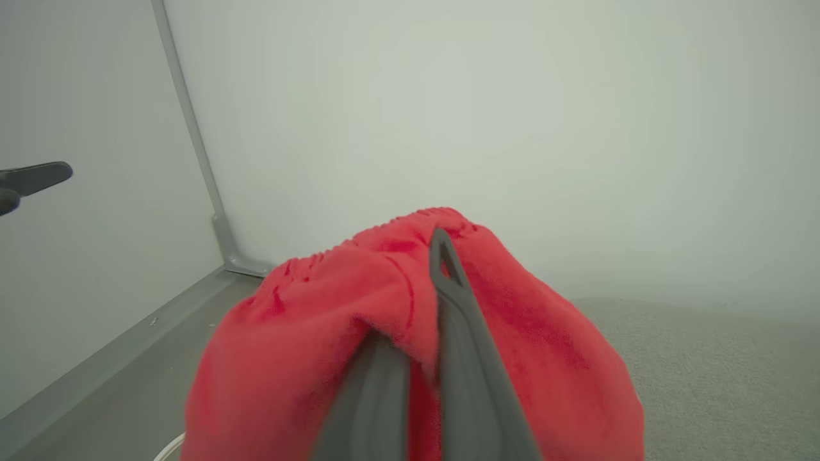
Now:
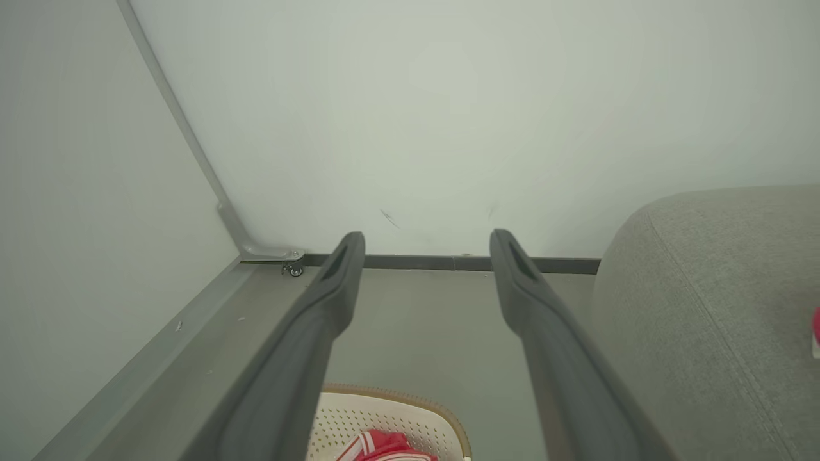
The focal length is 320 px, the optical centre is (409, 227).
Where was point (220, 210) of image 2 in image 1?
[214, 221]
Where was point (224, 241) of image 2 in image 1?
[212, 248]
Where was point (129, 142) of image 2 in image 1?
[145, 151]
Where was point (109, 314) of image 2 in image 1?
[93, 301]
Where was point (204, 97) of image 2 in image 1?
[220, 121]
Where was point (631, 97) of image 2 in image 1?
[580, 196]
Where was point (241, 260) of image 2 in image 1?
[224, 269]
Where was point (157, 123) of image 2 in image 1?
[174, 137]
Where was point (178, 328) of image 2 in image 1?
[152, 323]
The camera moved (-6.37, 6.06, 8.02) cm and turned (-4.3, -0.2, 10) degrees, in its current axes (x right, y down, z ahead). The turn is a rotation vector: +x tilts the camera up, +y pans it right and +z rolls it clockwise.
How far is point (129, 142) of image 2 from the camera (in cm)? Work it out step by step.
Match in image 1: (145, 151)
Lens distortion: too large to triangulate
Estimated depth ≈ 70.4 cm
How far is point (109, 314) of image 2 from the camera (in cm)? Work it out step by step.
Match in image 1: (93, 301)
Lens distortion: too large to triangulate
Estimated depth ≈ 65.3 cm
